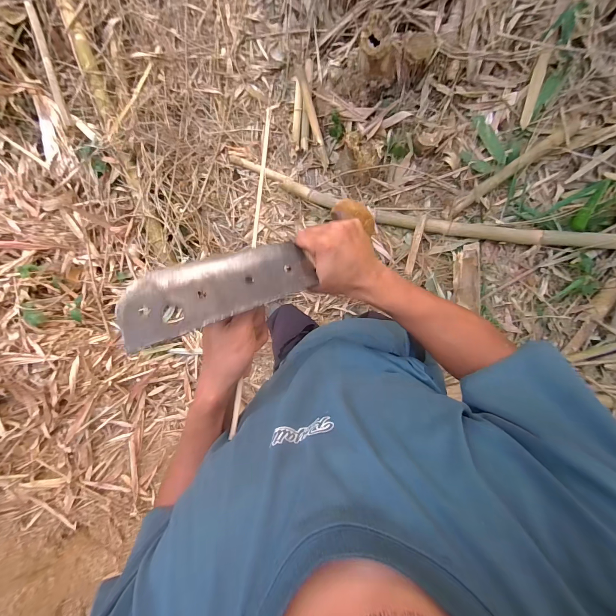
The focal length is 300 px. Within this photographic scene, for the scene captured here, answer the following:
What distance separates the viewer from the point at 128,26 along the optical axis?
5.313 ft

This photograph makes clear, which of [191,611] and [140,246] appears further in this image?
[140,246]

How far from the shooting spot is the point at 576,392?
0.278m

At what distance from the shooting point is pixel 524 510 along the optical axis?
187mm

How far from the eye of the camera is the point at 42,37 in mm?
1530

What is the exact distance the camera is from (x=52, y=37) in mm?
1580

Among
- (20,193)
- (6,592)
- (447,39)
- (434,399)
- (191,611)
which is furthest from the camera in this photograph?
(20,193)

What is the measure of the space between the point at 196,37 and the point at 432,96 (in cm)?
129.1

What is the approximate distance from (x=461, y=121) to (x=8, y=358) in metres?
2.073

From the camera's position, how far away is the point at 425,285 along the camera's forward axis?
49.70 inches

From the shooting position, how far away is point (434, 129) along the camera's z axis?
127.3 centimetres

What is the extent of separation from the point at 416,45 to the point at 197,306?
148.7 cm

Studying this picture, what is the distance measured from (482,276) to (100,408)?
5.638 ft

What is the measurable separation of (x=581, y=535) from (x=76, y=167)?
196.5 centimetres

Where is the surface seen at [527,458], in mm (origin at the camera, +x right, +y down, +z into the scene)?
(159, 109, 216)

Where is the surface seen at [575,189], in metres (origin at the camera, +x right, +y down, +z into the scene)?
(1.123, -0.496, 1.253)

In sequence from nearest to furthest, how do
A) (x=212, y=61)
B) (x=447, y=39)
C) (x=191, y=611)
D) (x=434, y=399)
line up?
(x=191, y=611) → (x=434, y=399) → (x=447, y=39) → (x=212, y=61)

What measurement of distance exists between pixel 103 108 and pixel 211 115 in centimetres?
50.7

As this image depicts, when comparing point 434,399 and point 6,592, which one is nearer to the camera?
point 434,399

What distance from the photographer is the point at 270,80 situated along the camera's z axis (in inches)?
61.91

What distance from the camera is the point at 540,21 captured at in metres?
1.122

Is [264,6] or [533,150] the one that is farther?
[264,6]

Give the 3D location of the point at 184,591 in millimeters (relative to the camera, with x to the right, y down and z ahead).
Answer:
(-80, 183, 193)
